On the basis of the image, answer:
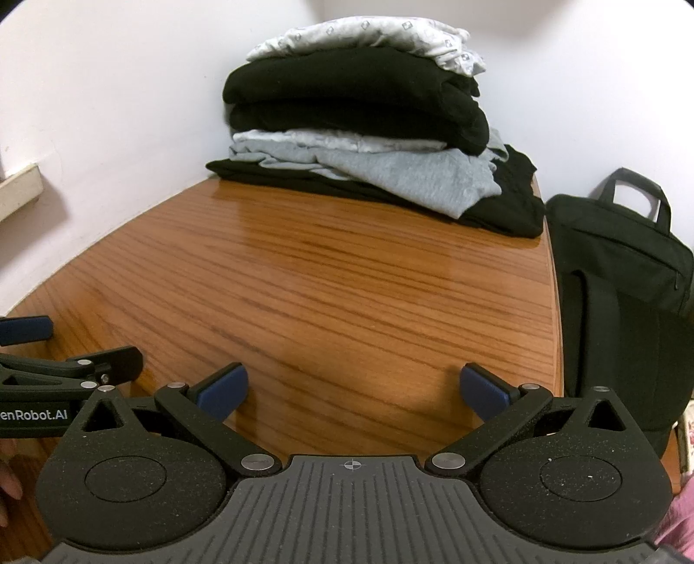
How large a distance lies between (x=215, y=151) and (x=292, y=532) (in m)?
0.450

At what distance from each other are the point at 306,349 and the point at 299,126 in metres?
0.291

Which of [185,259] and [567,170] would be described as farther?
[567,170]

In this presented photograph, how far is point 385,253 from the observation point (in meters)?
0.242

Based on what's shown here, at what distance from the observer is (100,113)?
0.221 m

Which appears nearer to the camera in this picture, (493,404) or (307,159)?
(493,404)

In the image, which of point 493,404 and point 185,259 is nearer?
point 493,404

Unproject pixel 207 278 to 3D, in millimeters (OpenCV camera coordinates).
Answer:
(-105, -8, 218)

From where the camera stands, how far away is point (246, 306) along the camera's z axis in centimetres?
19.6

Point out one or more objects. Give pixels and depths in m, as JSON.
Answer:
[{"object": "black bag", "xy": [625, 277], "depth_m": 0.384}, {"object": "grey garment", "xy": [416, 180], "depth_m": 0.288}]

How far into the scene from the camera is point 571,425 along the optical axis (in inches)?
2.38

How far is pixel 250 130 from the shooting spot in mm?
383

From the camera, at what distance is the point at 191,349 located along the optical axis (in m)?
0.167

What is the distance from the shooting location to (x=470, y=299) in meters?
0.202

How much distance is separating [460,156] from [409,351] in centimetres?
22.0

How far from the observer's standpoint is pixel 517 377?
0.154 metres

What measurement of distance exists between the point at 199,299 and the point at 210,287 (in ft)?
0.043

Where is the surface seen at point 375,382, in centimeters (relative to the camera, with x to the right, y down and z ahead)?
(1.0, 4.5, 15.4)
